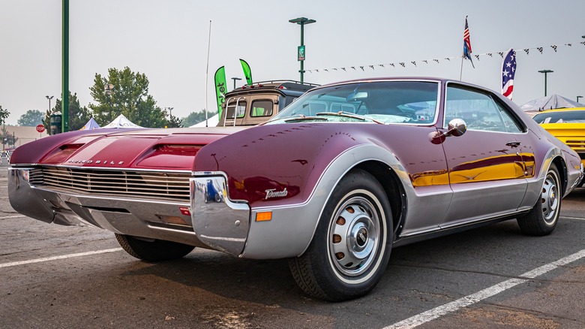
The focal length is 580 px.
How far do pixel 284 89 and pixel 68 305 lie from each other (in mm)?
9244

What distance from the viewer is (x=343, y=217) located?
3.27 meters

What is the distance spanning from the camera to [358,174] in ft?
10.8

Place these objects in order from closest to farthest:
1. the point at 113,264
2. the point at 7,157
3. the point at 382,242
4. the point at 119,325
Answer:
the point at 119,325 → the point at 382,242 → the point at 113,264 → the point at 7,157

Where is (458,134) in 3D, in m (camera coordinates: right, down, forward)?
(1.15, -0.21, 4.01)

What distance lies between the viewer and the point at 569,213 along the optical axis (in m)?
7.12

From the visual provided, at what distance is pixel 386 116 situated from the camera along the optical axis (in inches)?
159

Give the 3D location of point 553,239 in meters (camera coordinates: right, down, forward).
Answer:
(2.39, 0.68, 5.28)

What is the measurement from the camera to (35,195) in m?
3.73

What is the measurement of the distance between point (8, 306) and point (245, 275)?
1449 millimetres

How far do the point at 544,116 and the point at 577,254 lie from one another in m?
6.70

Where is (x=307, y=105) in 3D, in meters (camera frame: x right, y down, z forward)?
(0.11, -0.46, 4.50)

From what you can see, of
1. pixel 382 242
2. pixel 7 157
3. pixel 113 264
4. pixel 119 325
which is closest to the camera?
pixel 119 325

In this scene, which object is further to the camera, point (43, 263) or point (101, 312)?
point (43, 263)

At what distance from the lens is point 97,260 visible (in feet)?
14.7

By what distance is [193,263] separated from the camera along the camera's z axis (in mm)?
4379

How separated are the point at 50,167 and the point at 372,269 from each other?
213 cm

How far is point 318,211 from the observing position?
3.01m

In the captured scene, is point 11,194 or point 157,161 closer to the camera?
point 157,161

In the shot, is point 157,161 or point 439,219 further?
point 439,219

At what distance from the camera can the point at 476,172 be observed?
419 cm

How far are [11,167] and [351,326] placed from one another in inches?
102

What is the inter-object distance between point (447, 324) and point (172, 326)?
4.46ft
